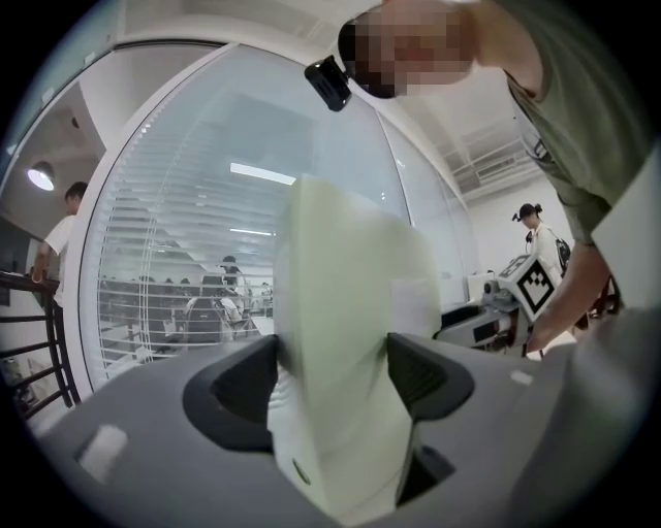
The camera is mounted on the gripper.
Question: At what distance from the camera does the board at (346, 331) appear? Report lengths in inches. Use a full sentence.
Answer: In this image, the depth of the board at (346, 331) is roughly 3.1 in.

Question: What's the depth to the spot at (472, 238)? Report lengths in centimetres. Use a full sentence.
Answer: The distance from the camera to the spot at (472, 238) is 170.4 cm.

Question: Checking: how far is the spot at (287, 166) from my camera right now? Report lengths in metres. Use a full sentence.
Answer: From the viewpoint of this photo, the spot at (287, 166) is 0.374 m away.

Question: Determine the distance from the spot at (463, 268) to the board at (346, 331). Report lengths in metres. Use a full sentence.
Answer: The board at (346, 331) lies at a distance from the spot at (463, 268) of about 1.698 m.

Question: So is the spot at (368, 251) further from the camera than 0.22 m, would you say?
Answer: no

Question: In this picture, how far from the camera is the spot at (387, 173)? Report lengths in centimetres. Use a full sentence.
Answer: In camera coordinates, the spot at (387, 173) has a depth of 64.9 cm.

